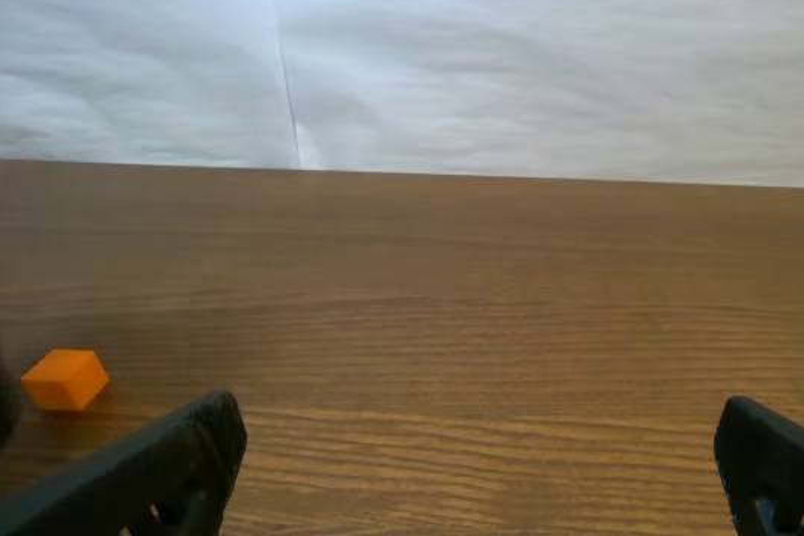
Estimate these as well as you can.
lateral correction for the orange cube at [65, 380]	left
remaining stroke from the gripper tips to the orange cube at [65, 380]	15.0 cm
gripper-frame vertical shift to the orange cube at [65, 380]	12.4 cm down
